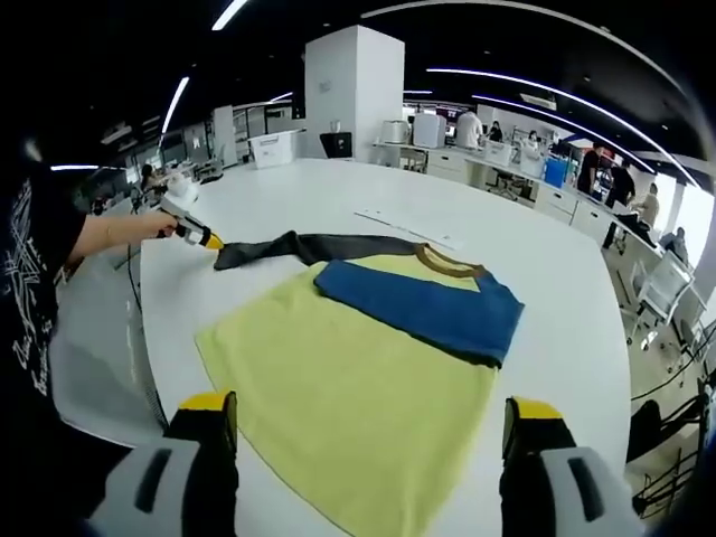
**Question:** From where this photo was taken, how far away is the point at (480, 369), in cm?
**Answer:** Roughly 24.8 cm.

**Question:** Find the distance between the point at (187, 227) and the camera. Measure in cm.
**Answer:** Roughly 35.1 cm.

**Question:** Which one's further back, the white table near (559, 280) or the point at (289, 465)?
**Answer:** The white table near (559, 280).

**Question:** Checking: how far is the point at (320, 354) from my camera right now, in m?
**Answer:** Roughly 0.270 m.

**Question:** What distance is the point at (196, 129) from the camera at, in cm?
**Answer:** Roughly 410.2 cm.

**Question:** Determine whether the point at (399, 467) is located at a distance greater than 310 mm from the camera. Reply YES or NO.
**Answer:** NO.

